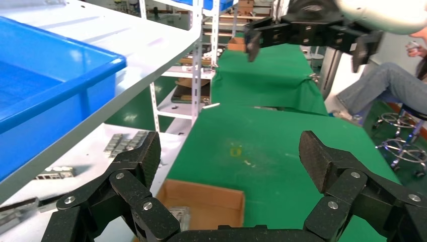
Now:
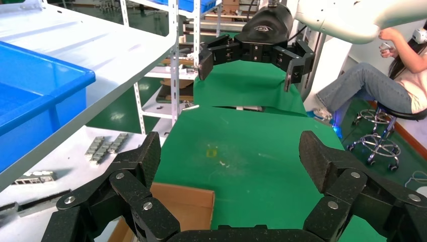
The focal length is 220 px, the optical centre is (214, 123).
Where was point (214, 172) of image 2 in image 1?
[240, 171]
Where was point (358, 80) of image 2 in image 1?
[382, 81]
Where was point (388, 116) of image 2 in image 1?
[412, 120]
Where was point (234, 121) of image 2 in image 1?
[258, 119]
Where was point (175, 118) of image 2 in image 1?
[196, 116]
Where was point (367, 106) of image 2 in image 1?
[388, 110]
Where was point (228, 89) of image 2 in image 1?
[246, 89]
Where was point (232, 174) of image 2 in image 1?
[259, 174]
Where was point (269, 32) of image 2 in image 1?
[321, 11]
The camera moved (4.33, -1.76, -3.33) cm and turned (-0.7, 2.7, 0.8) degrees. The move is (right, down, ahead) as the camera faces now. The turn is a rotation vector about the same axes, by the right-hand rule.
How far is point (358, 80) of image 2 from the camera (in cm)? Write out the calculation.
Same point in image 1: (382, 81)
Lens distortion: small
With the camera's turn undone = (382, 81) rotated by (0.7, -2.7, -0.8) degrees = (366, 77)
Disparity in x = 366 − 358 = 8 px, too small to triangulate
Depth ≈ 174.1 cm
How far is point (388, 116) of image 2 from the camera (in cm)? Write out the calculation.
Same point in image 1: (412, 120)
Lens distortion: small
With the camera's turn undone = (412, 120) rotated by (0.7, -2.7, -0.8) degrees = (394, 115)
Disparity in x = 394 − 388 = 6 px, too small to triangulate
Depth ≈ 250.5 cm
